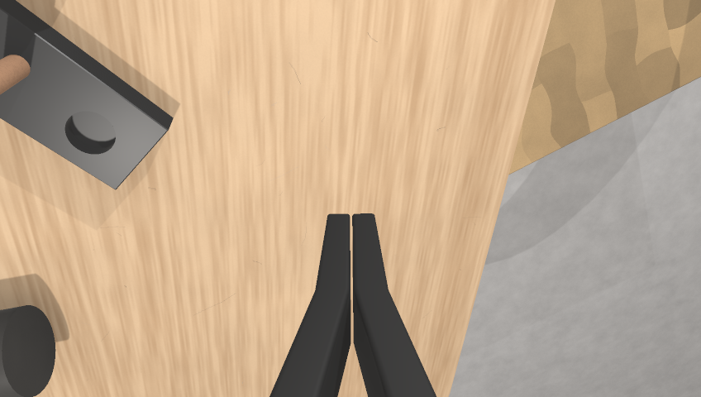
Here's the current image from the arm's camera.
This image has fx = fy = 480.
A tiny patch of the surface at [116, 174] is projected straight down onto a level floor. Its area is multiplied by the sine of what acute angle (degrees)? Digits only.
90
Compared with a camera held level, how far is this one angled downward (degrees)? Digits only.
58
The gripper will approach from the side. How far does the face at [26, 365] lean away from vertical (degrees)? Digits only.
0
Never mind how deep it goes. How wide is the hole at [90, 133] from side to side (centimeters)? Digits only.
2.3
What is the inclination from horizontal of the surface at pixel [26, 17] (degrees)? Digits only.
90
